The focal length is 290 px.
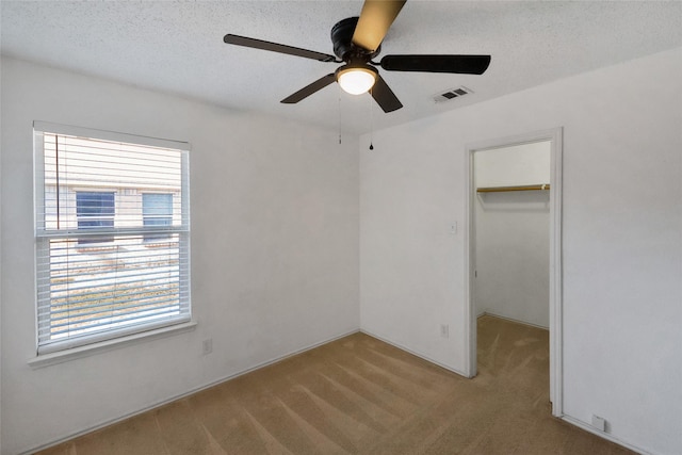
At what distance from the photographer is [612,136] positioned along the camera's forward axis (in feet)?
6.35

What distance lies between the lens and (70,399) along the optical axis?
200 centimetres

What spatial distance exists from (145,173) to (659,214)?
3.57m

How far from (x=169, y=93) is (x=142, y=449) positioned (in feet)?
8.50

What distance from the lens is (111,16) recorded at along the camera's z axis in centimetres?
145

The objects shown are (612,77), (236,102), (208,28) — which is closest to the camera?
(208,28)

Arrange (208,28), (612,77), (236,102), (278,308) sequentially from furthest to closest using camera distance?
(278,308) > (236,102) > (612,77) > (208,28)

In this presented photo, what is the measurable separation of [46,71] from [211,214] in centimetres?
138

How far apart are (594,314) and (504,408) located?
0.97 m

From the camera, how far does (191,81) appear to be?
7.07 feet

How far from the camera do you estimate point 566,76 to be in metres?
2.09

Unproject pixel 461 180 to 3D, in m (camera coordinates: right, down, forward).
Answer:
(1.14, -0.44, 2.74)

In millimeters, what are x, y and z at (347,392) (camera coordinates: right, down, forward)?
(60, 1419, 2496)

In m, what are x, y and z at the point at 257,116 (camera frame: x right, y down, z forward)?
(-0.82, -1.09, 2.86)

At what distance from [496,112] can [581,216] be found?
1.07m

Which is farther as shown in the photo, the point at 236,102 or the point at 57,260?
the point at 236,102

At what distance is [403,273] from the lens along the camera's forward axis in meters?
3.29

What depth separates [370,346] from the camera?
3.35m

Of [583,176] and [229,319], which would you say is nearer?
[583,176]

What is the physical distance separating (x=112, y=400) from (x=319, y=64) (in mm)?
2817

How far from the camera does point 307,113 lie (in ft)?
9.48

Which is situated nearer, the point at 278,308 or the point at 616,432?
the point at 616,432

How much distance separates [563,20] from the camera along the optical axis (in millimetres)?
1491
